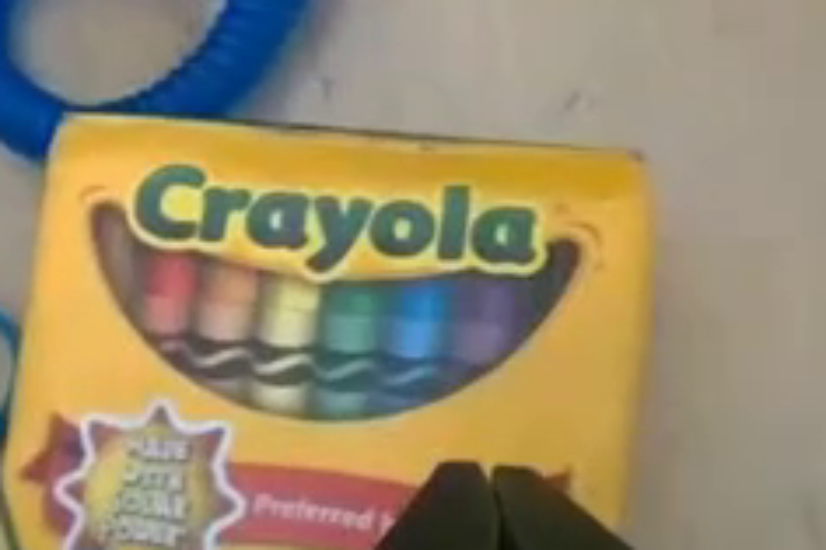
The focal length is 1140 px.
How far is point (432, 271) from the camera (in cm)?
12.9
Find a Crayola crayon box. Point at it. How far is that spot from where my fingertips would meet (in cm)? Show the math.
Where the fingertips would meet: at (503, 509), depth ~ 10.9 cm
Crayola crayon box: at (306, 418), depth ~ 12.8 cm
Ahead = object depth - fingertip depth = 12.8 - 10.9 = 1.9 cm
Right of the fingertips ~ -2.0 cm
Down from the fingertips ~ -0.7 cm
Distance = sqrt(ahead**2 + right**2 + down**2) = sqrt(1.9**2 + (-2.0)**2 + (-0.7)**2) = 2.8 cm
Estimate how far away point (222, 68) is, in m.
0.159
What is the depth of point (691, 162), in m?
0.156
